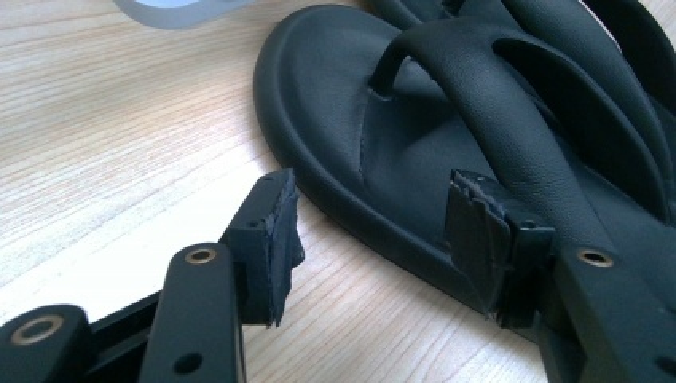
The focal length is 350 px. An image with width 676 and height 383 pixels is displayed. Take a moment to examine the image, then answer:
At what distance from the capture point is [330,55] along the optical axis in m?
0.166

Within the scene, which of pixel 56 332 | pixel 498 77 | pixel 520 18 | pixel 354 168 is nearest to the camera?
pixel 56 332

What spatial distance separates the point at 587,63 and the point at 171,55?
7.81 inches

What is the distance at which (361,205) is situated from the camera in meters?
0.140

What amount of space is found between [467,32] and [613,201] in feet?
0.403

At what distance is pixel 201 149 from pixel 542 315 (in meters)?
0.133

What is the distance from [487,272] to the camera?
8.3 centimetres

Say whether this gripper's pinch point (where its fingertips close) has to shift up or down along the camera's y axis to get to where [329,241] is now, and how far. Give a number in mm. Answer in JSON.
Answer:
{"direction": "down", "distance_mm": 19}

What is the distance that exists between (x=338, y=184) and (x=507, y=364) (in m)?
0.109

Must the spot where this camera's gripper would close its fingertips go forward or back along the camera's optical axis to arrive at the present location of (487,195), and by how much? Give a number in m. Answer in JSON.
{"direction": "back", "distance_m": 0.026}

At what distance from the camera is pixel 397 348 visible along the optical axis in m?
0.140

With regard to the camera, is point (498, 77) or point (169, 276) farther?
point (498, 77)

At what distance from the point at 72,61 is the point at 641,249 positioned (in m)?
0.273

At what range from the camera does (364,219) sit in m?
0.141

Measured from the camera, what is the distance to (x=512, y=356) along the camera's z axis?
15.4cm

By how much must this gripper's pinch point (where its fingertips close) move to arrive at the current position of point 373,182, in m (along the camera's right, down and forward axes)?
(0.005, -0.006, 0.036)

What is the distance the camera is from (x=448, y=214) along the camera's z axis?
10.7cm

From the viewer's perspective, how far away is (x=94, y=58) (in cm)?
14.8

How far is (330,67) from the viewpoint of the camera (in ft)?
0.536

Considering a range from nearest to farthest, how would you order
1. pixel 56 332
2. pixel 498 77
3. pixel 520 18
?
pixel 56 332 < pixel 498 77 < pixel 520 18

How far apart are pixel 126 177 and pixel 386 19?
16.5cm

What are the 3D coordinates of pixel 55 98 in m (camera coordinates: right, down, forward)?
(-0.113, -0.037, 0.136)

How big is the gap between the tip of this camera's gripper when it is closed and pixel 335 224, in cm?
4.4

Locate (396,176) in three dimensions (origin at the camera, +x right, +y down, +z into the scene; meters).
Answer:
(0.025, -0.007, 0.149)

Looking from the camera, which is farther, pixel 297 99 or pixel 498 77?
pixel 297 99

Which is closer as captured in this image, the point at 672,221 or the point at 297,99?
the point at 297,99

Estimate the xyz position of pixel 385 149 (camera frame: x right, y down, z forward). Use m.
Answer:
(0.021, -0.019, 0.156)
